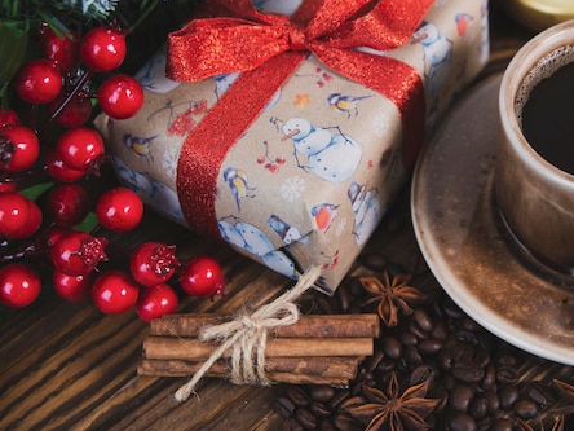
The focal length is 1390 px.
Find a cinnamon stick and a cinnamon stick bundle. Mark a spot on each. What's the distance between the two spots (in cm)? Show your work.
Cinnamon stick: pixel (270, 351), depth ≈ 49.4 cm
Cinnamon stick bundle: pixel (282, 350), depth ≈ 49.5 cm
Difference in the image plane ≈ 0.4 cm
Depth difference = 49.5 - 49.4 = 0.1 cm
Distance = √(difference in the image plane² + depth difference²) = √(0.4² + 0.1²) = 0.4 cm
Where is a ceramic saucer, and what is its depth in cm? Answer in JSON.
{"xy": [563, 304], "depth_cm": 49.0}
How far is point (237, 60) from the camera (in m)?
0.512
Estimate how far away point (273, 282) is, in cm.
53.1
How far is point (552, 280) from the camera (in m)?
0.498
